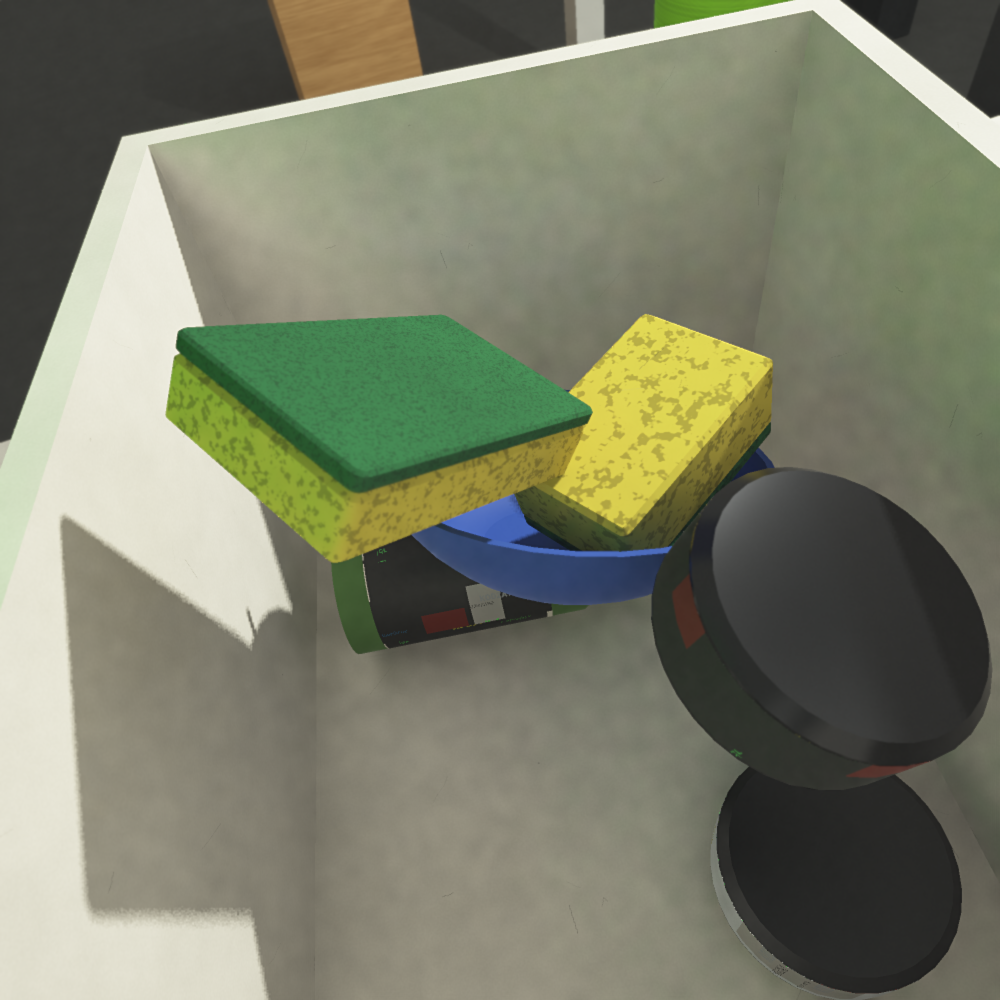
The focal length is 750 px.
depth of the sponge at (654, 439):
0.25 meters
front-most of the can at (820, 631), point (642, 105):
The can at (820, 631)
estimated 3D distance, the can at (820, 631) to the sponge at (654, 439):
0.09 meters
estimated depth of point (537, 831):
0.33 meters
